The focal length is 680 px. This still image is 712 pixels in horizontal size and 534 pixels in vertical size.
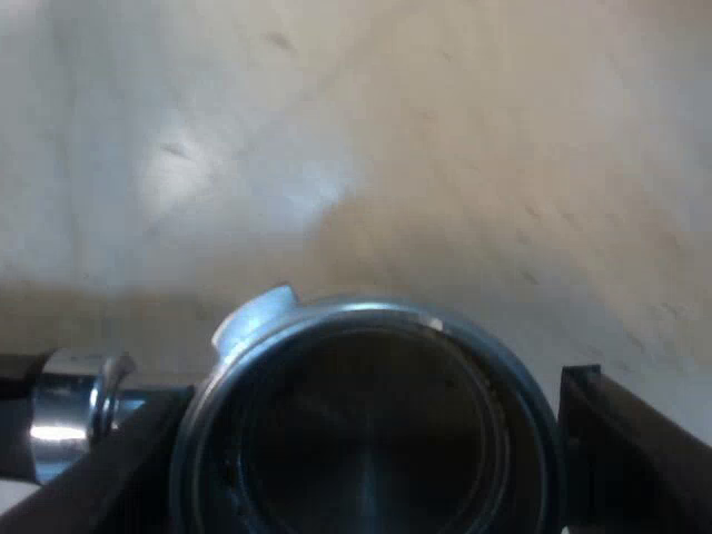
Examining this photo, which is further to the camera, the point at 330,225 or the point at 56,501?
the point at 330,225

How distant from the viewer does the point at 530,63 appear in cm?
14.5

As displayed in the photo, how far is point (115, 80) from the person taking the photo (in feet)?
0.486

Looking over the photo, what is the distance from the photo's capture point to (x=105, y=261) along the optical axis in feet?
0.520

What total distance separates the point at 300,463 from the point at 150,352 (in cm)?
6.1

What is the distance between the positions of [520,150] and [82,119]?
9.6cm

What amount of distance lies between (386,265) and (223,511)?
6.9cm

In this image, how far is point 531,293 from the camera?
0.158m

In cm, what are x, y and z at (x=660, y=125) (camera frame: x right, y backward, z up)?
(6.3, -14.7, 3.3)

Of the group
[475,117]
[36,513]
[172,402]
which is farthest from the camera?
[475,117]

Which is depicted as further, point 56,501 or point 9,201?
point 9,201

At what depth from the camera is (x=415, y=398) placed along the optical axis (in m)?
0.121

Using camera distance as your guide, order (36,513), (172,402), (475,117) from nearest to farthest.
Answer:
(36,513) < (172,402) < (475,117)

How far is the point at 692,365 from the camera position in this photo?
162 mm

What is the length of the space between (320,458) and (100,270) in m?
0.074

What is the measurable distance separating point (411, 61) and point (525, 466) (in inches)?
3.38

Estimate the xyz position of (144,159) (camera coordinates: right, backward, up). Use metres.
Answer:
(-0.049, -0.152, 0.027)

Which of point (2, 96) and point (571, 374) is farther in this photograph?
point (2, 96)

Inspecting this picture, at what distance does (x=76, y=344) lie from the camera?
6.45 inches

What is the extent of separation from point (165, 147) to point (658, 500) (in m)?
0.120

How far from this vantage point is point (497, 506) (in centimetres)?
11.9

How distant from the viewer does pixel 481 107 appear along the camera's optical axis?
147 millimetres

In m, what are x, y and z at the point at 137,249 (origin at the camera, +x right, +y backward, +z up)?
(-0.053, -0.158, 0.007)
